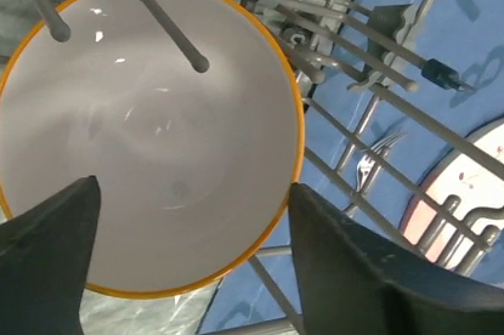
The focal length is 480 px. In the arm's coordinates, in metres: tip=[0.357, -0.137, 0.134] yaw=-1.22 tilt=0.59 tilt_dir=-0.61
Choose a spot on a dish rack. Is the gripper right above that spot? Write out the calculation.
Dish rack: pixel (312, 23)
Going straight down, the gripper lands at: (130, 112)
Gap right in the image ≈ 0.115 m
Gap up in the image ≈ 0.010 m
Image right, in the arm's axes = (cos(yaw), sin(yaw)) = (cos(-1.22), sin(-1.22)) = (0.344, -0.939)
Image up, in the arm's axes = (-sin(yaw), cos(yaw)) = (0.939, 0.344)
Move = gap right × image right + gap up × image up = 0.115 × (0.344, -0.939) + 0.010 × (0.939, 0.344) = (0.049, -0.105) m
New position = tip + move = (0.357, -0.137) + (0.049, -0.105) = (0.406, -0.242) m
Length of the move = √(0.049² + (-0.105)²) = 0.116 m
Lined up (within 0.02 m)? 0.116 ≥ 0.02, so no
